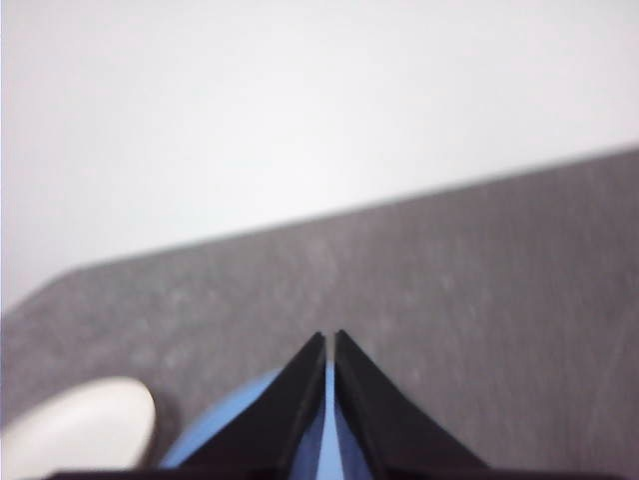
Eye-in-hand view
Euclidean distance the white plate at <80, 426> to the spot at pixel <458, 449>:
49.5 cm
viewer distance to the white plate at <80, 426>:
45.6 cm
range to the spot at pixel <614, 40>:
59.9 cm
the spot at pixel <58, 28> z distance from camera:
72.0 cm
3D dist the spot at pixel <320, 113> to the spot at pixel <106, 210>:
47.3 cm
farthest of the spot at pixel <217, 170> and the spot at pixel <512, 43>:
the spot at pixel <217, 170>
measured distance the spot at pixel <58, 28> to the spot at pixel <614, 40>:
82.4 cm
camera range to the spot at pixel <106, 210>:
87.9 cm
